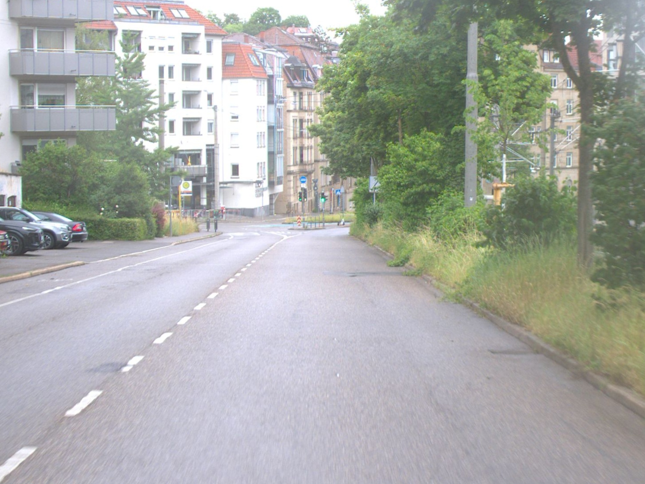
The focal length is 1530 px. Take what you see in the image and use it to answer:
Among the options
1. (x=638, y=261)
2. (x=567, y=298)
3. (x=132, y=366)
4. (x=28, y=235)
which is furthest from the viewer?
(x=28, y=235)

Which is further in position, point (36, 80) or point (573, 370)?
point (36, 80)

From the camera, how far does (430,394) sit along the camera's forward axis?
12844 millimetres

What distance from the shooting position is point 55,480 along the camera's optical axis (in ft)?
27.7

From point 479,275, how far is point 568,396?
548 inches

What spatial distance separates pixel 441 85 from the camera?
39.1 metres

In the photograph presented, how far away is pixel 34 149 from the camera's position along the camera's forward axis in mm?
77751

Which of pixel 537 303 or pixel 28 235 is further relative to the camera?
pixel 28 235

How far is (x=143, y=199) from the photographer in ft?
244

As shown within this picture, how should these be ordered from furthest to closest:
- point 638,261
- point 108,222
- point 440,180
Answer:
point 108,222, point 440,180, point 638,261

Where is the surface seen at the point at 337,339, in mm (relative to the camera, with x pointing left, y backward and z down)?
(-179, -17783, 1124)

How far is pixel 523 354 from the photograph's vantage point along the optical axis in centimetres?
1637

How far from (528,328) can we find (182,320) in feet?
15.1

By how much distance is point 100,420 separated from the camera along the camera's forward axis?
10.7 metres

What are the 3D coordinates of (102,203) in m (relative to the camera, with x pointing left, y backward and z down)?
(10.72, -74.42, -1.86)

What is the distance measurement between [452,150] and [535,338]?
22.2 meters

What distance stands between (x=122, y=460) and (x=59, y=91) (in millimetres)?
71610

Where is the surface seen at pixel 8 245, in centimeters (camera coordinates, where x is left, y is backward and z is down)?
(842, -4100, 8)

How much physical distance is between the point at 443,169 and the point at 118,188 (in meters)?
32.8

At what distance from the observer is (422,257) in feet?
137

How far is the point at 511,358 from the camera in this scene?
15.8 meters

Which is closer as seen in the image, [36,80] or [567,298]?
[567,298]

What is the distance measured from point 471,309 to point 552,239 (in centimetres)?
197
